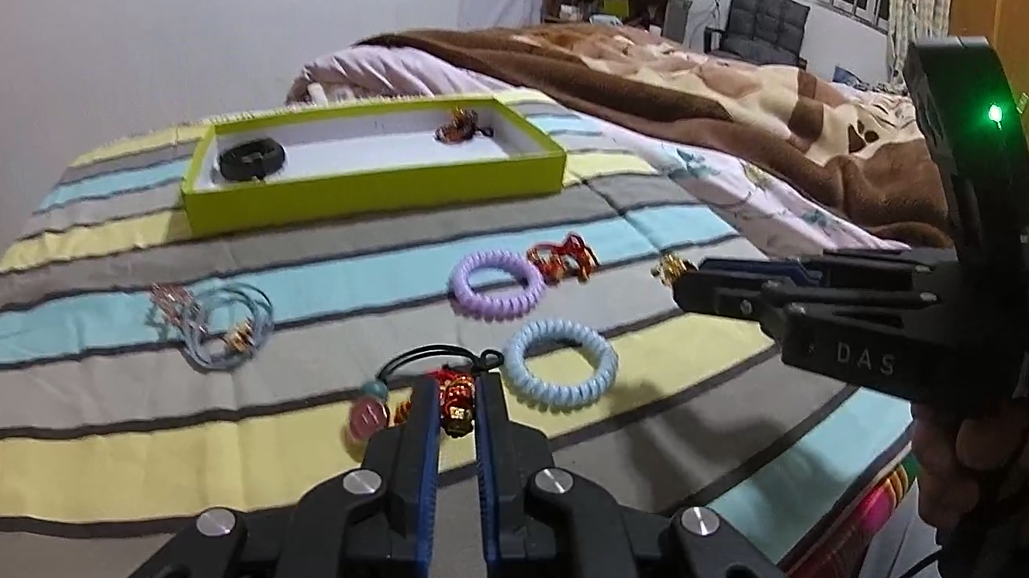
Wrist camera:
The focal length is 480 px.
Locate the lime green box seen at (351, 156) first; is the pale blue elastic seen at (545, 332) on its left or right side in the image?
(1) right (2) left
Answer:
(1) right
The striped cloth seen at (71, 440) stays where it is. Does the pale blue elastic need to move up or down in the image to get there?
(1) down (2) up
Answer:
(1) down
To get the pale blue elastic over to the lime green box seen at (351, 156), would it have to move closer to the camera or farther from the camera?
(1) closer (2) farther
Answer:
(2) farther
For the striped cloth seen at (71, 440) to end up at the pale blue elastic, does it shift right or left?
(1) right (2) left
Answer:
(1) right
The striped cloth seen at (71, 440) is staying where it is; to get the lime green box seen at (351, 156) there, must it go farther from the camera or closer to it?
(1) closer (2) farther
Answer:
(1) closer
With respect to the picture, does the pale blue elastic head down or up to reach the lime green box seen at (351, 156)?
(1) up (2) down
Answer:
(1) up
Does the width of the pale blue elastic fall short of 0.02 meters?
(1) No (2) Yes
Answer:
(1) No
